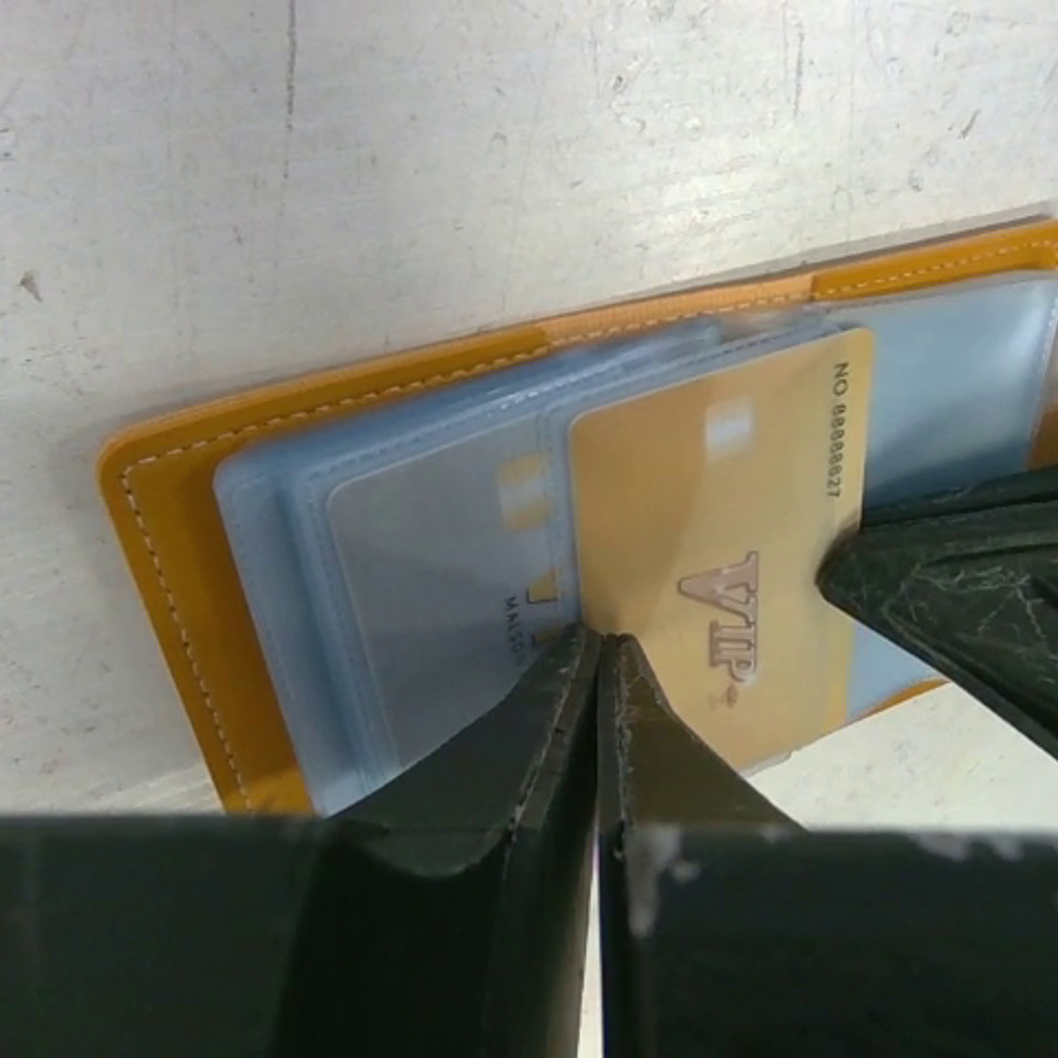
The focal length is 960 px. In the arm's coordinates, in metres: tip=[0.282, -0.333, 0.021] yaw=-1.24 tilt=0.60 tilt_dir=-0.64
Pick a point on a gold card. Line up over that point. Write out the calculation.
Gold card: pixel (715, 463)
Going straight down, the gripper lands at: (560, 604)
Offset right in the picture: about 0.022 m
Offset up in the picture: about 0.026 m
Picture right, in the arm's axes = (cos(yaw), sin(yaw)) = (cos(-1.24), sin(-1.24)) = (0.325, -0.946)
Picture up, in the arm's axes = (-sin(yaw), cos(yaw)) = (0.946, 0.325)
Move = offset right * picture right + offset up * picture up = 0.022 * (0.325, -0.946) + 0.026 * (0.946, 0.325) = (0.032, -0.012) m
New position = tip + move = (0.282, -0.333) + (0.032, -0.012) = (0.314, -0.345) m
Distance to move = sqrt(0.032^2 + (-0.012)^2) = 0.034 m
Lined up before moving (within 0.02 m)? 0.034 >= 0.02, so no
